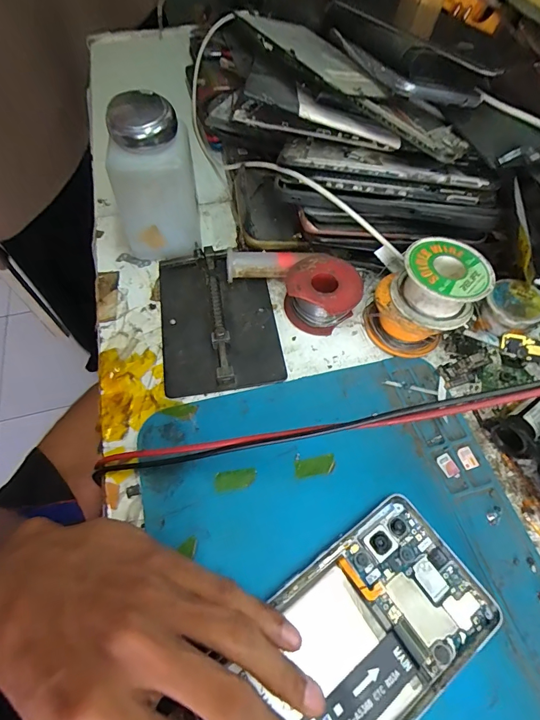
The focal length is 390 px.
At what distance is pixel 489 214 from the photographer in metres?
0.271

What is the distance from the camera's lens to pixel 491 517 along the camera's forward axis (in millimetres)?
215

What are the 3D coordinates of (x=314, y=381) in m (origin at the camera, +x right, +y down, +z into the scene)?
(0.029, 0.014, 0.255)

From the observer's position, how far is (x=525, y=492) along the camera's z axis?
22.4 cm

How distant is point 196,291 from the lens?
295mm

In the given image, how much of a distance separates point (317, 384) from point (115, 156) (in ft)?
0.622

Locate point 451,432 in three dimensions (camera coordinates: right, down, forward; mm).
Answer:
(112, 45, 239)

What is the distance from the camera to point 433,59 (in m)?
0.249

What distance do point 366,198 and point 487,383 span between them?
153 mm

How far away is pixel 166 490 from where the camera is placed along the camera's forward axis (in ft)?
0.714

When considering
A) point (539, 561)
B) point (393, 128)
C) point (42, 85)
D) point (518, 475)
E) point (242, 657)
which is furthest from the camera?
point (42, 85)

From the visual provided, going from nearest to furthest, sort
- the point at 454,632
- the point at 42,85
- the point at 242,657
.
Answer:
the point at 242,657, the point at 454,632, the point at 42,85

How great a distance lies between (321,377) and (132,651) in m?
0.172

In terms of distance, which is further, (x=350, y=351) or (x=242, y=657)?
(x=350, y=351)

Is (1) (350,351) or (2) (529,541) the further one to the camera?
(1) (350,351)

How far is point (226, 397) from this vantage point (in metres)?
0.248

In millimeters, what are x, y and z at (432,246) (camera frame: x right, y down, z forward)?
(103, -72, 246)

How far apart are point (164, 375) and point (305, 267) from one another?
0.402 feet

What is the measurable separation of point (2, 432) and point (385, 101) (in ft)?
4.584

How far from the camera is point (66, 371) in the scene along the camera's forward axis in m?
1.677

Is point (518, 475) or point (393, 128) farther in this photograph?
point (393, 128)

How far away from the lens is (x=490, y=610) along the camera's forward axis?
18.7 cm

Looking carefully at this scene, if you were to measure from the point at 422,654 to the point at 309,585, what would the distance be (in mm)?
58
